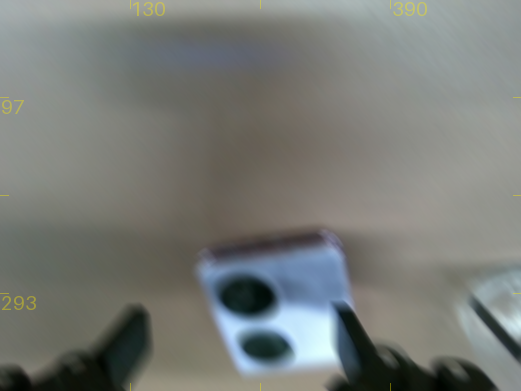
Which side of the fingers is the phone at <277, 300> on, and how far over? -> Right 1.9 cm.
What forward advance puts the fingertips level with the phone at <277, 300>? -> 1.5 cm.
